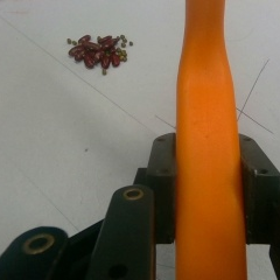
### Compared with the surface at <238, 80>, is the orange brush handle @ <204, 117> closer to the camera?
Yes.

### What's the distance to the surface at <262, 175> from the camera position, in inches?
2.7 inches.

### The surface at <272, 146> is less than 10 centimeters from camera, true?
No.

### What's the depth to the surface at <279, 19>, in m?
0.275 meters.

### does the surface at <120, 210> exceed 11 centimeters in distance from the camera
No.

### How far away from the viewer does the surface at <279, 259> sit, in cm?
6.6 centimeters.

